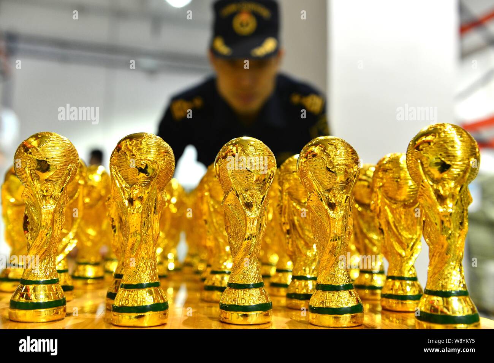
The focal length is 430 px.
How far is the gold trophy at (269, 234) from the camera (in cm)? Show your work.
Edge pixels: (277, 172), (266, 283)
Real span ≈ 24.4 cm
Span in the image = √((277 − 266)² + (283 − 172)²) = 112 px
Depth = focal length × real span ÷ span in the image = 430 × 24.4 ÷ 112 = 93.7 cm
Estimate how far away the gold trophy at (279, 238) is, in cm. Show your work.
Edge pixels: (278, 172), (277, 296)
Real span ≈ 24.4 cm
Span in the image = √((278 − 277)² + (296 − 172)²) = 124 px
Depth = focal length × real span ÷ span in the image = 430 × 24.4 ÷ 124 = 84.6 cm
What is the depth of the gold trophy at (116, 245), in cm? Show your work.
Edge pixels: (112, 179), (110, 309)
Real span ≈ 22.0 cm
Span in the image = √((112 − 110)² + (309 − 179)²) = 130 px
Depth = focal length × real span ÷ span in the image = 430 × 22.0 ÷ 130 = 72.8 cm
